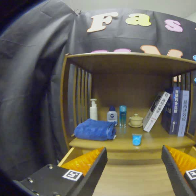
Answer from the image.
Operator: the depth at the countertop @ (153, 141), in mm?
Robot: Somewhere near 368 mm.
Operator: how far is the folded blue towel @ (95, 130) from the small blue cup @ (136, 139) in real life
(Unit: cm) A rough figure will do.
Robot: approx 17 cm
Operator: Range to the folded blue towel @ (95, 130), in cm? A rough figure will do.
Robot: Somewhere near 43 cm.
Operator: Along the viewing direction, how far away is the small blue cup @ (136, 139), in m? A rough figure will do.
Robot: Roughly 0.36 m from the viewpoint.
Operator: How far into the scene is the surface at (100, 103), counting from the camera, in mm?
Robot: Somewhere near 714 mm.
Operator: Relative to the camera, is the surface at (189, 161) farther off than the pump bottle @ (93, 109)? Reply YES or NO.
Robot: NO
